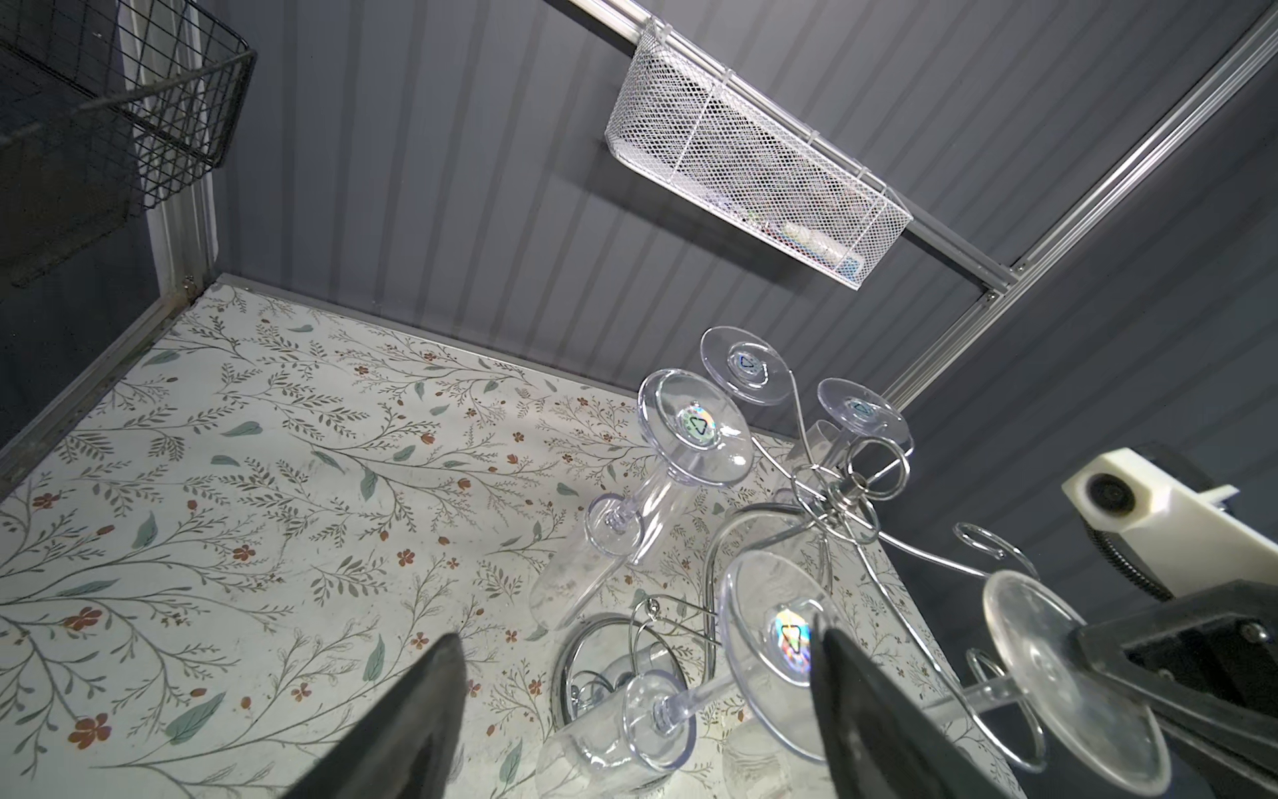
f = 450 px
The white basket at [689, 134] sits 47.3 cm from the camera.
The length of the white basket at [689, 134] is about 39.1 cm.
